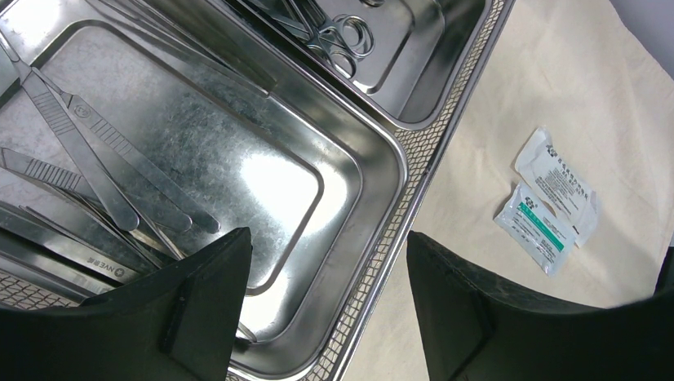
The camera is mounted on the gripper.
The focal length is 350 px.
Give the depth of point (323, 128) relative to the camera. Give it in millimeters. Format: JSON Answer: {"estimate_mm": 245}
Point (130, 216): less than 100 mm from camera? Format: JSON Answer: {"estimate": false}
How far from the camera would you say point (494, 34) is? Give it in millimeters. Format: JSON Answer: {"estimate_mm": 249}
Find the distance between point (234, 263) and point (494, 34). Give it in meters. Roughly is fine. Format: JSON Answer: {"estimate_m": 0.24}
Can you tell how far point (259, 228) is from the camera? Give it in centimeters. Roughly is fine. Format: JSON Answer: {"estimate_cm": 23}
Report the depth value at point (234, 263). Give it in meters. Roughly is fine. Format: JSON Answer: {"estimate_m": 0.12}
